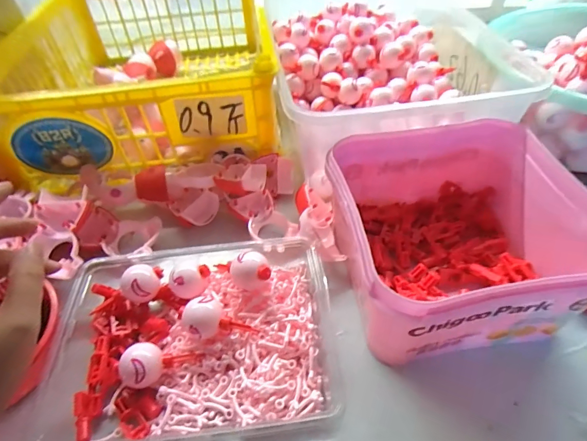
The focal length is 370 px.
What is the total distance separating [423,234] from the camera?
38.7cm

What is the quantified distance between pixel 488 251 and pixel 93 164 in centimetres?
45.8

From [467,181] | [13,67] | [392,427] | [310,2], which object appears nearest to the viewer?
[392,427]

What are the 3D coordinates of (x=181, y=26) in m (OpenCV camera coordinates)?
(-0.222, -0.384, 0.748)

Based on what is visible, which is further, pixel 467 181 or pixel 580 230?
pixel 467 181

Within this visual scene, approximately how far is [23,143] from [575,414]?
600mm

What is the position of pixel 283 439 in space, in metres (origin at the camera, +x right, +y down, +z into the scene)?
(-0.008, 0.166, 0.275)

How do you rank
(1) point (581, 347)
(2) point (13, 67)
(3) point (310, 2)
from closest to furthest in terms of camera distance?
(1) point (581, 347) < (2) point (13, 67) < (3) point (310, 2)

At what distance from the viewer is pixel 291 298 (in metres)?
0.33

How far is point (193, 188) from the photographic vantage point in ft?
1.45

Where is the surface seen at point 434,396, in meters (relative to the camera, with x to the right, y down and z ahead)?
(0.114, 0.142, 0.294)

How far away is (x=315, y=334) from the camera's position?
0.31m

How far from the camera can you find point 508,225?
1.240ft

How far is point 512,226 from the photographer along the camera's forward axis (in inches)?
14.69

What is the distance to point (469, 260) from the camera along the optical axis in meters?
0.37

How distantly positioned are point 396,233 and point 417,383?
0.15 metres

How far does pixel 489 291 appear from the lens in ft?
0.77

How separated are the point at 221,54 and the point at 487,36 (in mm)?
492

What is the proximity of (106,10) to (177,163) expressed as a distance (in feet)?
1.48

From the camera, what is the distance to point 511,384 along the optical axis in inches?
11.74

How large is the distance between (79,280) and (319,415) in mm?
238

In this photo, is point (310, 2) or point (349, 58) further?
point (310, 2)

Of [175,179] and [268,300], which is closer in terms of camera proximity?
[268,300]
